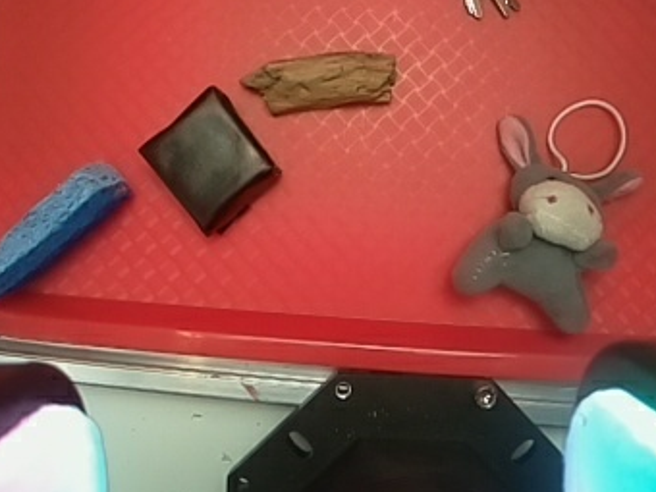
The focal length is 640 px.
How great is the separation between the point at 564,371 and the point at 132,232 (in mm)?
209

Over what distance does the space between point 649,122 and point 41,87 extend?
29.7 centimetres

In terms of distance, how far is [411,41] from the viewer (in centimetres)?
30.1

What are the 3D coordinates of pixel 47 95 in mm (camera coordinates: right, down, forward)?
(-140, -74, 305)

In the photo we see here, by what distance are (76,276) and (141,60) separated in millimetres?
110

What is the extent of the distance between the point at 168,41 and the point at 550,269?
209 millimetres

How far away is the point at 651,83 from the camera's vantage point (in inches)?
11.73

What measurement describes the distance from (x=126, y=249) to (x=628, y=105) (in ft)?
0.823

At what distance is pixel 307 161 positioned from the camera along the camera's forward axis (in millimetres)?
303

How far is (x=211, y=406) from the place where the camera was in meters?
0.323

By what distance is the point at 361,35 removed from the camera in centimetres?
30.1

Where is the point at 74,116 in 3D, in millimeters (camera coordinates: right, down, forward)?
(-125, -63, 305)

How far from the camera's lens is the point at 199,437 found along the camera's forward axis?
32.3 cm

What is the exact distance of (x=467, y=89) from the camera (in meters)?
0.301

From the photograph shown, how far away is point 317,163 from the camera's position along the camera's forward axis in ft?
0.995

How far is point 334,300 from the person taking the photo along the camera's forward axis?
0.305 m

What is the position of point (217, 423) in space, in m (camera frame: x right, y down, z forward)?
(-0.055, 0.088, 0.323)

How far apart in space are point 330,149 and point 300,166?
0.017 metres
